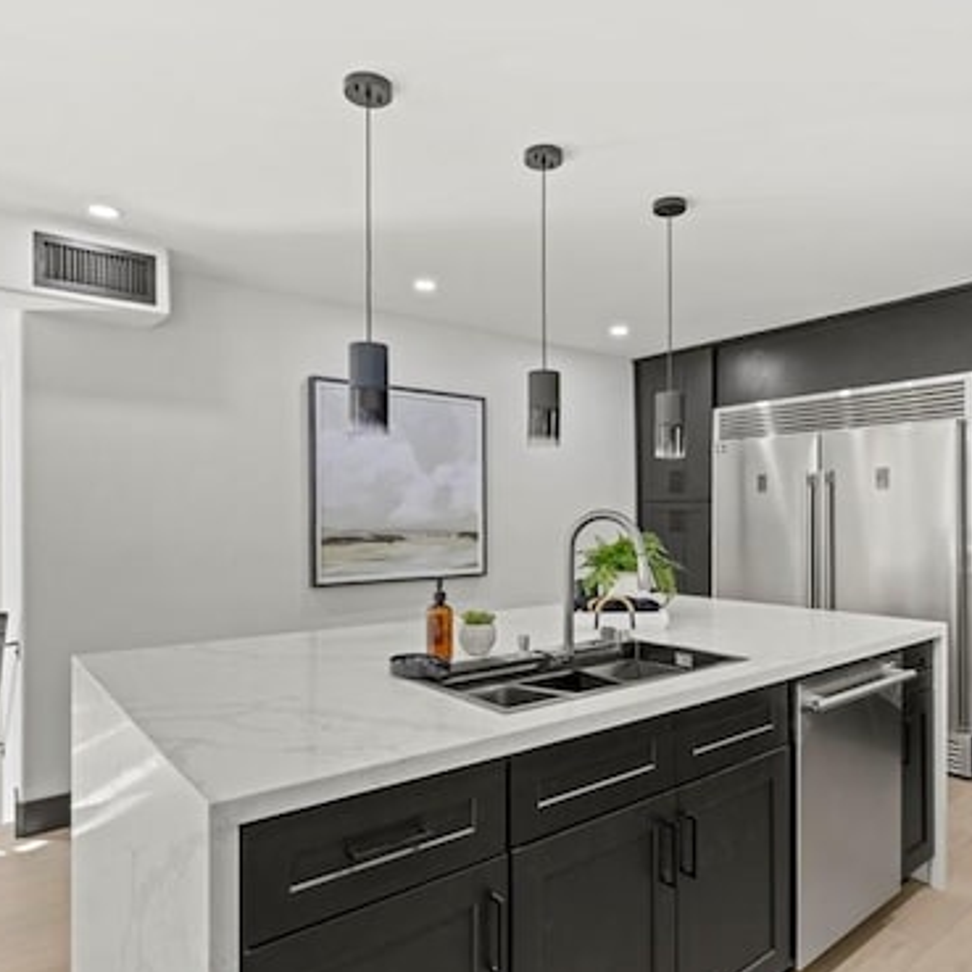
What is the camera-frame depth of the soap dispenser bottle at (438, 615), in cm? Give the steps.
Opposite edges: (440, 579), (440, 661)
Physical size parallel to the image plane ≈ 22.1 cm
Size in the image = 661 - 579 = 82 px
Focal length ≈ 770 px
Distance = focal length × physical size / size in the image = 770 × 22.1 / 82 = 207.5 cm
